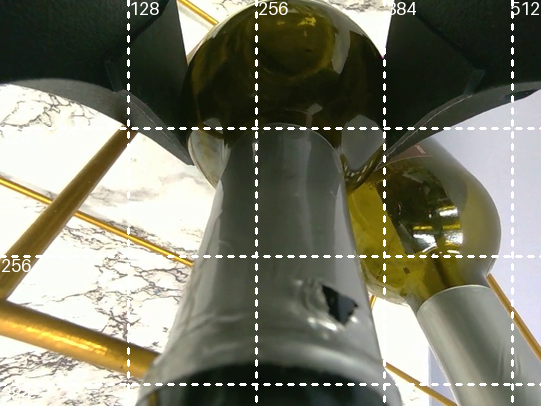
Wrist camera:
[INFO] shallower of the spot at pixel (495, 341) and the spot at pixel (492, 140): the spot at pixel (495, 341)
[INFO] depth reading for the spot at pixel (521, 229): 316 mm
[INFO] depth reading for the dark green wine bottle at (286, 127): 98 mm
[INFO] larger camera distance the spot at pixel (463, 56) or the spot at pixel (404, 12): the spot at pixel (404, 12)
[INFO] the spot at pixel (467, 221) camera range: 136 mm
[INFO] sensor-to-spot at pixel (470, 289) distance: 117 mm
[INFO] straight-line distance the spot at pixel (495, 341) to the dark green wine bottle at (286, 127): 92 mm
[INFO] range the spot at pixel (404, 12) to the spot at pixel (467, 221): 85 mm
